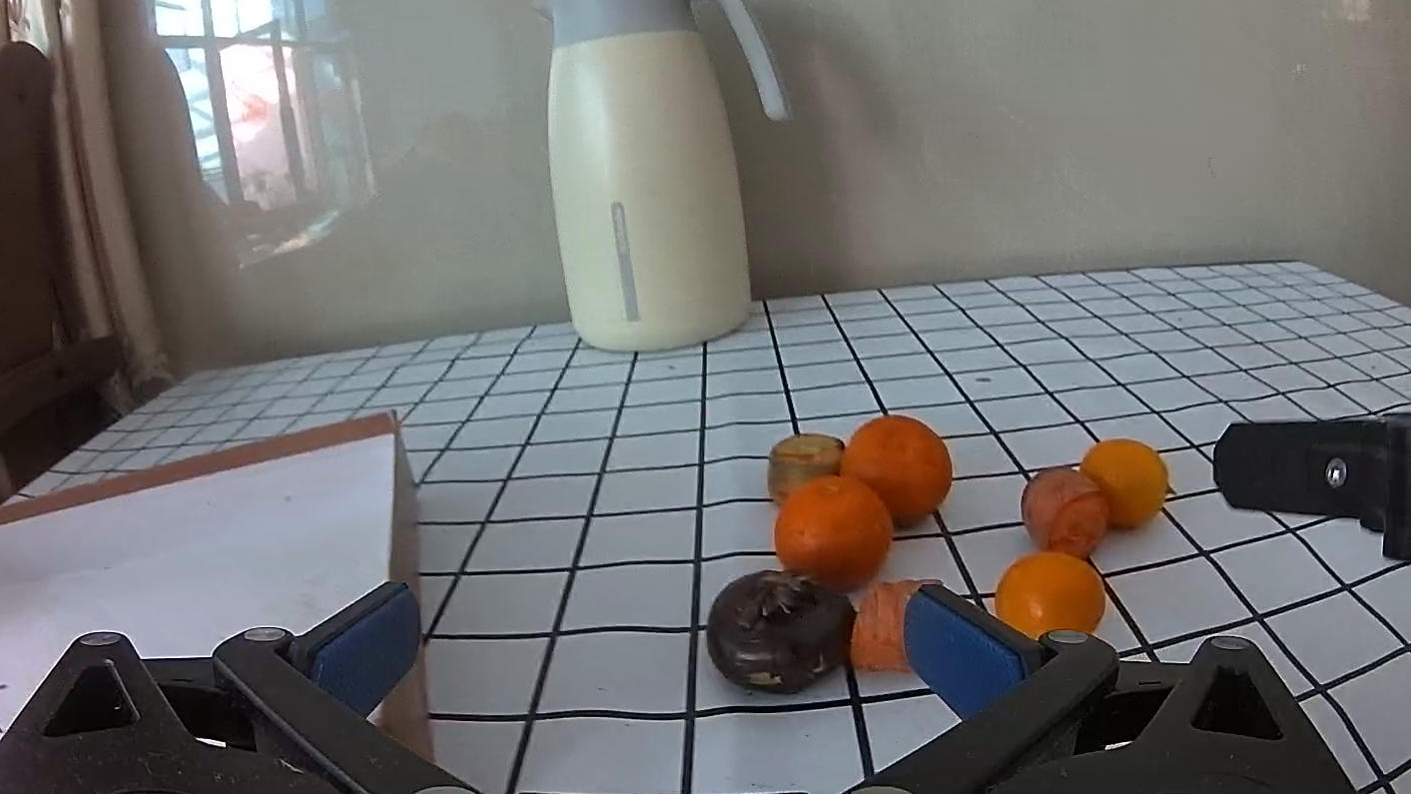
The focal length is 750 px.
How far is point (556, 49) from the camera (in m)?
0.463
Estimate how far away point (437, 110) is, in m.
0.588
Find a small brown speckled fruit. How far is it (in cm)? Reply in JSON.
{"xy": [800, 457], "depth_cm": 28.9}
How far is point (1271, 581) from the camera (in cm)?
19.3
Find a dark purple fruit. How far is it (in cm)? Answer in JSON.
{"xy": [777, 628], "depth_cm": 19.8}
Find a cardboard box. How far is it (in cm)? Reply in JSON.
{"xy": [178, 556], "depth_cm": 30.0}
